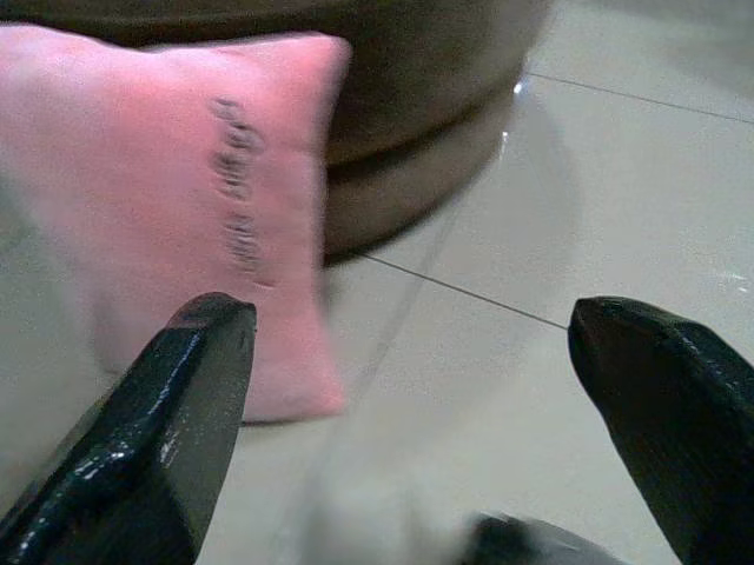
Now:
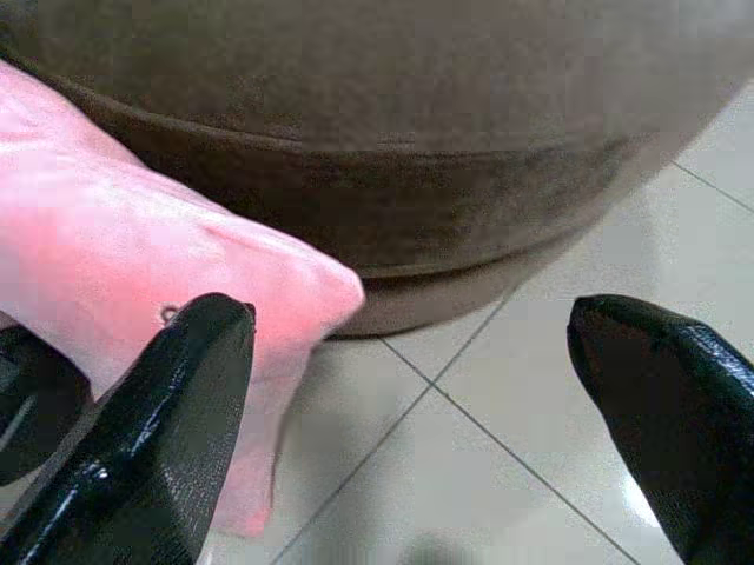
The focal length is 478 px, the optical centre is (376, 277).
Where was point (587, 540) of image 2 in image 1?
hidden
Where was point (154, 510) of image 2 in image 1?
on the gripper
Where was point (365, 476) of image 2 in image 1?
[401, 335]
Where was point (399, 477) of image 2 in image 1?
[428, 329]
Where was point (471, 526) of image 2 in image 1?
[496, 346]
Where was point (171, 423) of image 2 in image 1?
on the gripper
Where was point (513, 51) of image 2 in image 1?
out of view
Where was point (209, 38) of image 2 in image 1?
out of view
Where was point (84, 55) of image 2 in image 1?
out of view
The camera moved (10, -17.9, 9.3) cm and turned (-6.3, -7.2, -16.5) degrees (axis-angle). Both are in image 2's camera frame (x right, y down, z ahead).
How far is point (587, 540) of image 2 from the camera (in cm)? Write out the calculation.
Match in image 1: hidden, so can't triangulate
Depth ≈ 47.9 cm
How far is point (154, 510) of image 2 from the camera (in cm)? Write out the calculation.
Match in image 1: it moves with the camera, so can't triangulate
Depth ≈ 6.0 cm
